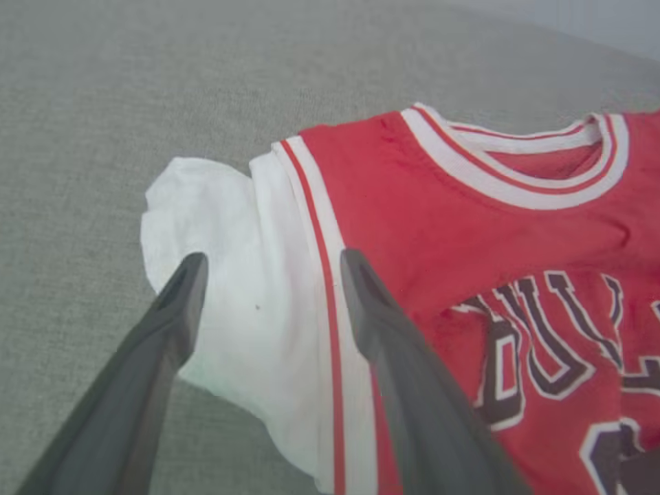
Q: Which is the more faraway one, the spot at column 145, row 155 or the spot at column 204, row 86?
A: spot at column 204, row 86
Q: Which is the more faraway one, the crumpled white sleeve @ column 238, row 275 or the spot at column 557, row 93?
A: spot at column 557, row 93
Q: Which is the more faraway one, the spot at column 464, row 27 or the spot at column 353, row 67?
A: spot at column 464, row 27
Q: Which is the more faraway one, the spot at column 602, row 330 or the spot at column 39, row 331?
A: spot at column 602, row 330
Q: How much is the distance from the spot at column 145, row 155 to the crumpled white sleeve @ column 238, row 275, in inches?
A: 3.5
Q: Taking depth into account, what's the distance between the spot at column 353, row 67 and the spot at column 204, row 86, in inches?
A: 4.1
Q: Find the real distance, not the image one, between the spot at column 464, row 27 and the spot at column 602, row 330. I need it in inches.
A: 10.3
